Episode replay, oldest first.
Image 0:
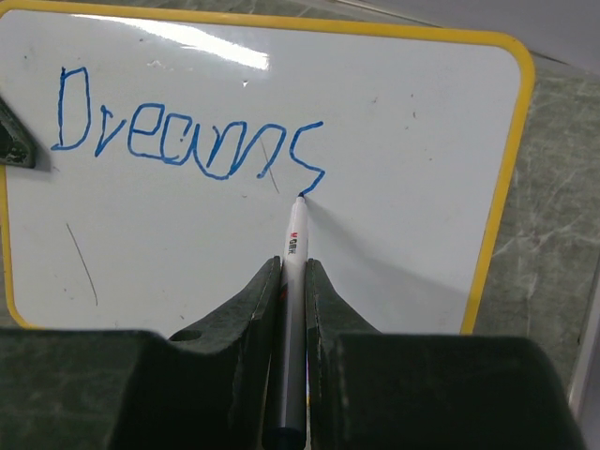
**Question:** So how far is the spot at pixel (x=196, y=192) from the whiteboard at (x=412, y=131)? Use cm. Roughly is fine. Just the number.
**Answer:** 12

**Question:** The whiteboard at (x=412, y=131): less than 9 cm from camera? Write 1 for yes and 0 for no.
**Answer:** 0

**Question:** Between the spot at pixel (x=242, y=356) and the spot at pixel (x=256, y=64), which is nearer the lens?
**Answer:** spot at pixel (x=242, y=356)

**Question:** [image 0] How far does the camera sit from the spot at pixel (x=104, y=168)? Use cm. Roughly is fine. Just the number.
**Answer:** 21

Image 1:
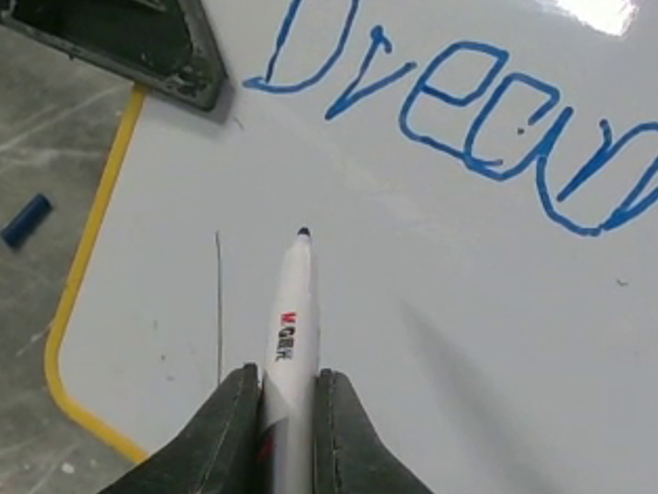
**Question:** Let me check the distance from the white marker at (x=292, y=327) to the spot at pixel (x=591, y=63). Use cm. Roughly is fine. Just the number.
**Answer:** 12

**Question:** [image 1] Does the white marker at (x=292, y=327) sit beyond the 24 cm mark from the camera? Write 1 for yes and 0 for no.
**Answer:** 0

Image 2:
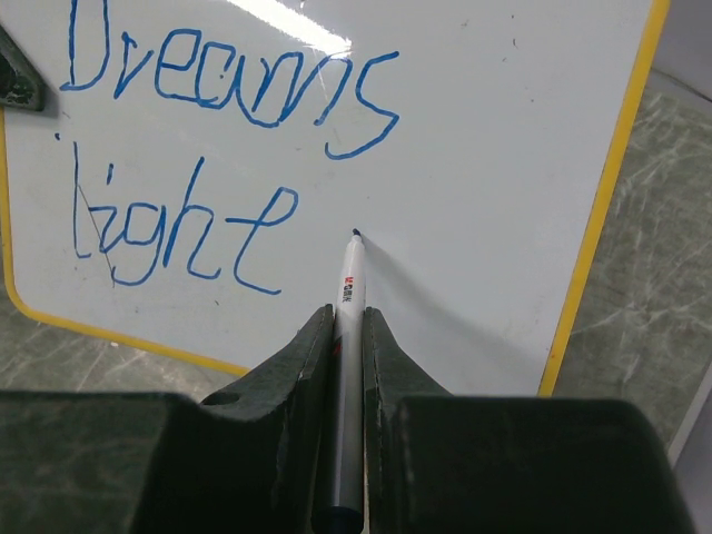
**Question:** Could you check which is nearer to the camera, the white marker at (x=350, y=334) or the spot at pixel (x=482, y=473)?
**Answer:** spot at pixel (x=482, y=473)

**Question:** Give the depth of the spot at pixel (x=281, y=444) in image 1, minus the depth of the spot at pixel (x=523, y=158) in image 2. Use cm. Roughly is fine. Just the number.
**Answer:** -5

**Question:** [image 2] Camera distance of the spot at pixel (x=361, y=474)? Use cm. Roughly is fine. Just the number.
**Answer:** 8

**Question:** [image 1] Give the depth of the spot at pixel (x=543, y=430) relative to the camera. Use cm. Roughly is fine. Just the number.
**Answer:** 22

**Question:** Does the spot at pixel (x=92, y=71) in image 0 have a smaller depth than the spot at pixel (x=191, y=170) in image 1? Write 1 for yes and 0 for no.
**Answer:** 1

